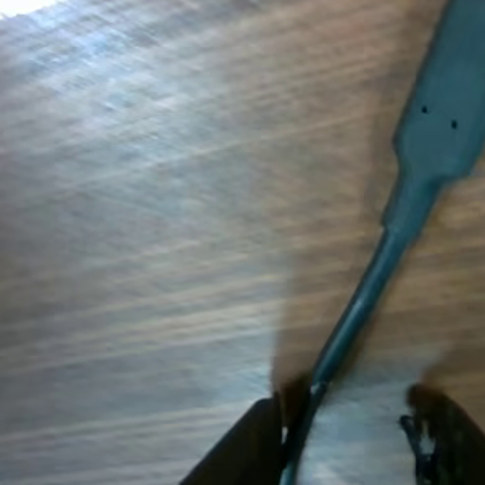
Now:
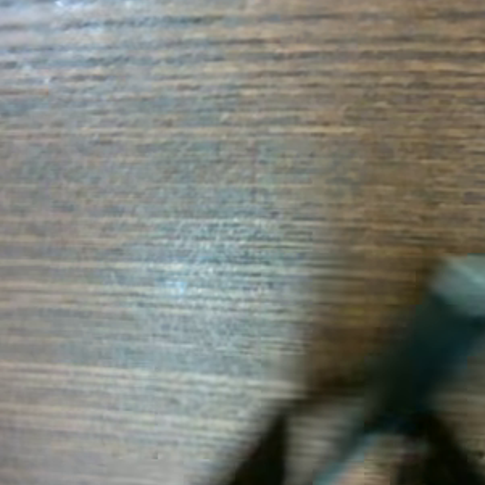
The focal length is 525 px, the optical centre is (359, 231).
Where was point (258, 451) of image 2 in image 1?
on the gripper
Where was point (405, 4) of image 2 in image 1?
out of view
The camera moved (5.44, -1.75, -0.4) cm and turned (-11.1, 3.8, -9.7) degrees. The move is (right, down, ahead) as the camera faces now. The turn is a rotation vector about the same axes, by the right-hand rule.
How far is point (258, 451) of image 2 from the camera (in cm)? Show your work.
Match in image 1: it moves with the camera, so can't triangulate
Estimated depth: about 7.4 cm
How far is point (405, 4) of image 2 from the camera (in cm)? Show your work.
Match in image 1: out of view, so can't triangulate
Estimated depth: about 6.2 cm
